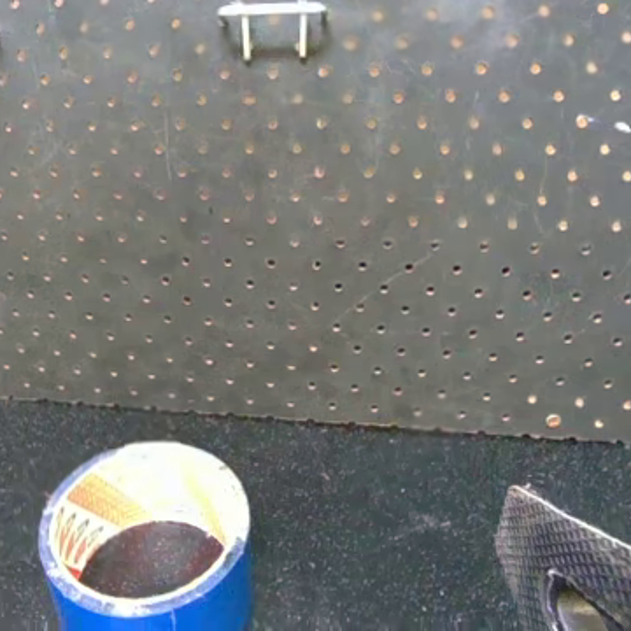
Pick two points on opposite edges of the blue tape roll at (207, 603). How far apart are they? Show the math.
Physical span ≈ 8.4 cm
Edges: (39, 536), (248, 536)
Span in the image = 248 − 39 = 209 px
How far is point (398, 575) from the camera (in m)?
0.26
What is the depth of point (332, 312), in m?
0.33
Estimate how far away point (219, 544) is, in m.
0.28
